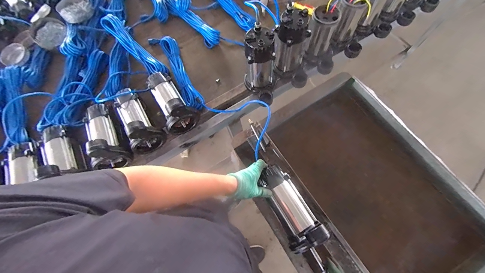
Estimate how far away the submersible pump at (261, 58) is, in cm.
70.2
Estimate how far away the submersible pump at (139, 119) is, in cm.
72.9
